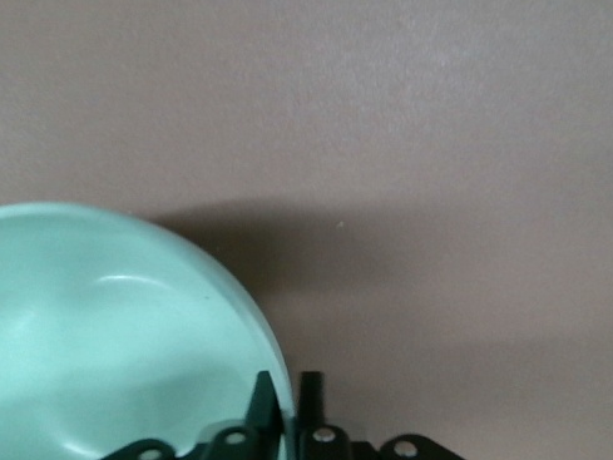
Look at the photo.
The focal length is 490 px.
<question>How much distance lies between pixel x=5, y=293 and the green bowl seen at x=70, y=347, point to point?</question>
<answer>1.2 inches.</answer>
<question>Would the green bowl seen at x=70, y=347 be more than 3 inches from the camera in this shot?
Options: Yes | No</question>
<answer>Yes</answer>
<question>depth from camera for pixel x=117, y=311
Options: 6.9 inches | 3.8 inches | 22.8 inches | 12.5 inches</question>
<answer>6.9 inches</answer>
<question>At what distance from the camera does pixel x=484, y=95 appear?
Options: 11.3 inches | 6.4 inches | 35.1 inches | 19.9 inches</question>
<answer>6.4 inches</answer>
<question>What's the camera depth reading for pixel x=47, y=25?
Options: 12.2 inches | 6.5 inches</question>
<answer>6.5 inches</answer>
